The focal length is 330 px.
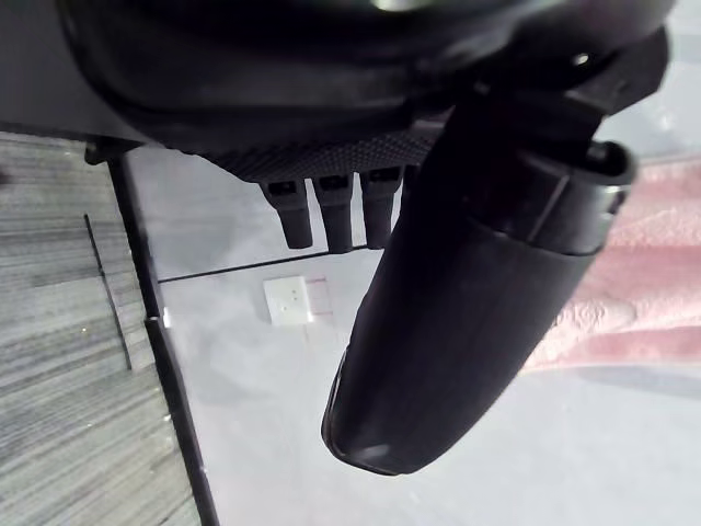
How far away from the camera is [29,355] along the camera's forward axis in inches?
21.57

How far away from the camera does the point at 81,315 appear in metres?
0.621

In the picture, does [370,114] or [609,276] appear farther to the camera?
[609,276]

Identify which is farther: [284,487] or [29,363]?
[284,487]

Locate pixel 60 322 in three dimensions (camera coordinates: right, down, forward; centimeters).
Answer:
(-55.1, 8.2, 59.1)

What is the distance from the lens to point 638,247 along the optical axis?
1.021ft

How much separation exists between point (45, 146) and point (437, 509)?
91.3 centimetres

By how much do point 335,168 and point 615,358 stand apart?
0.374 meters

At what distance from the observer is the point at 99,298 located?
2.129 feet

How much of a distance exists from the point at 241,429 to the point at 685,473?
2.372 feet

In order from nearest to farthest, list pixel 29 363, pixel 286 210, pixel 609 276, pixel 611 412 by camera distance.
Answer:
pixel 286 210
pixel 609 276
pixel 611 412
pixel 29 363

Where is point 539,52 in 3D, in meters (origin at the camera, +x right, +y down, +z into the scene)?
(0.023, -0.030, 0.044)

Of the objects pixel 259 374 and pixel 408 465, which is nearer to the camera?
pixel 408 465

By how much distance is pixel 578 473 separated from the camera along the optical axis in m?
0.429

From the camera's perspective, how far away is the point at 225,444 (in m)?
0.736

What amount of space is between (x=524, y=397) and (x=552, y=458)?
0.088m

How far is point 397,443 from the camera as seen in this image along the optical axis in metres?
0.063

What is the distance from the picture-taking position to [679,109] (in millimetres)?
331

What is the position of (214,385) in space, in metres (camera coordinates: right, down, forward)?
(-0.334, 0.236, 0.722)

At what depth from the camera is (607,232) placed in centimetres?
4.7

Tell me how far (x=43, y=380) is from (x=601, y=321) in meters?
0.841

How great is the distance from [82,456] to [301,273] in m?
0.540

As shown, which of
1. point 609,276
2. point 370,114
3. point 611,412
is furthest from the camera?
point 611,412
